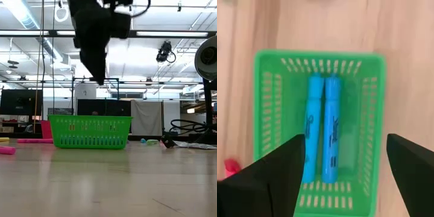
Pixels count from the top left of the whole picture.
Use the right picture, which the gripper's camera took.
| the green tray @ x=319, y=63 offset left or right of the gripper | 2.0 cm left |
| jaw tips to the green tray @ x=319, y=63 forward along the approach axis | 9.3 cm |
